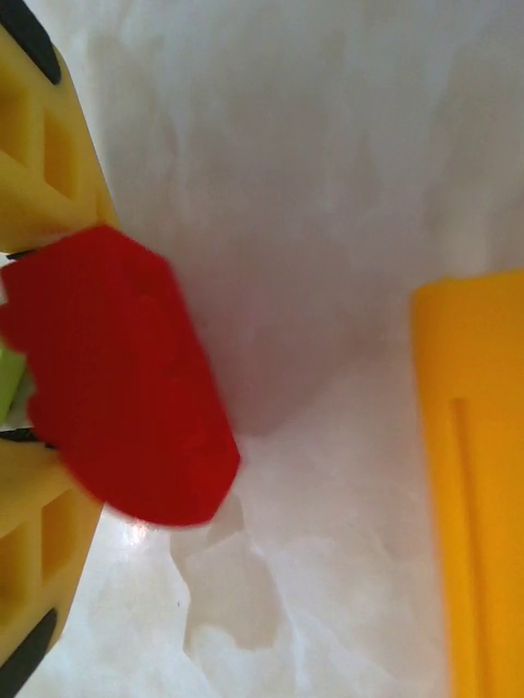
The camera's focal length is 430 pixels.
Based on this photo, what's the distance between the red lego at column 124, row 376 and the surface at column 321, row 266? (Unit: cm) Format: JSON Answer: {"result_cm": 4.7}
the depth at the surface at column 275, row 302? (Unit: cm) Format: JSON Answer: {"result_cm": 9.4}
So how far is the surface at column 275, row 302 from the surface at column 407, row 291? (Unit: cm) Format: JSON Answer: {"result_cm": 2.8}
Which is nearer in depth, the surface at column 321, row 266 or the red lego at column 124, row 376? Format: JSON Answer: {"result": "red lego at column 124, row 376"}
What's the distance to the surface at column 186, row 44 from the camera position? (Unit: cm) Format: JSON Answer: {"result_cm": 9.3}
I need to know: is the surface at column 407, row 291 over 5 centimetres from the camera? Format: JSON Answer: {"result": true}
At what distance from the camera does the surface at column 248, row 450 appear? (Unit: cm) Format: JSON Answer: {"result_cm": 10.0}
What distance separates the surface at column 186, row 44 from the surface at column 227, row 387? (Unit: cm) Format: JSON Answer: {"result_cm": 7.7}
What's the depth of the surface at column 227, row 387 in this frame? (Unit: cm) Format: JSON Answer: {"result_cm": 9.9}
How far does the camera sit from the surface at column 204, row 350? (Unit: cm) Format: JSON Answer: {"result_cm": 10.0}
